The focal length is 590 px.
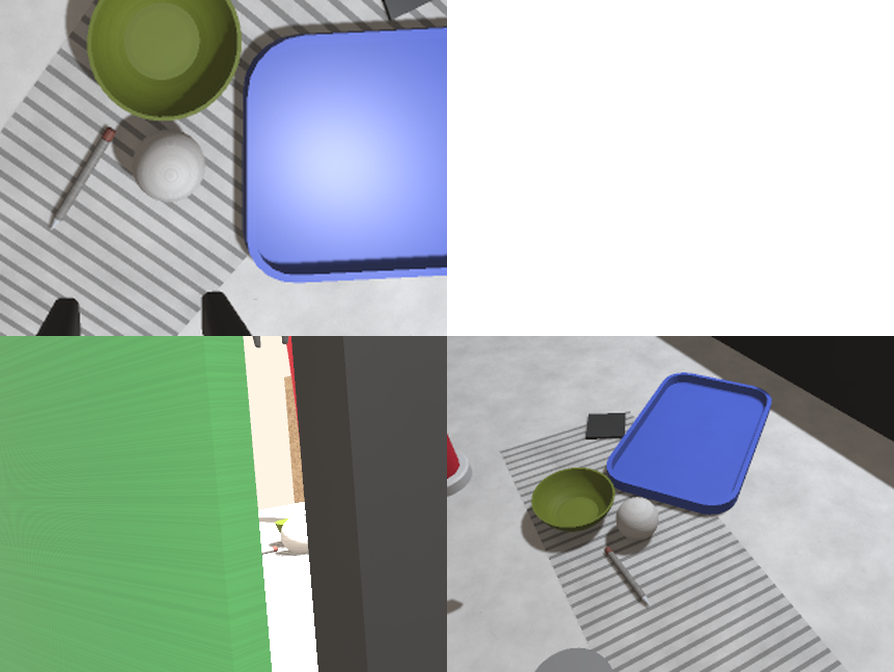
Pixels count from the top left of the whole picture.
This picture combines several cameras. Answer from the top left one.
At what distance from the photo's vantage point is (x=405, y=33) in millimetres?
467

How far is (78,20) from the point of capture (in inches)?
17.49

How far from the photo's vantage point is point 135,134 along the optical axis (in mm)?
475

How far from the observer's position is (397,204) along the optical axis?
20.64 inches

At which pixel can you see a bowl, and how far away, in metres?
[164,41], 0.455 metres

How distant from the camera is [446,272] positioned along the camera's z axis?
20.85 inches

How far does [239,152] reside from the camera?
0.493m

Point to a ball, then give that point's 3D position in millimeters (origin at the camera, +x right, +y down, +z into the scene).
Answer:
(168,165), at (-41, -2, 429)

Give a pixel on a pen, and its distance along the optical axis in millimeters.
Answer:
[83,175], 468 millimeters

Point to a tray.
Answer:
(446,149)

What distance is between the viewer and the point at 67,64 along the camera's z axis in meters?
0.451
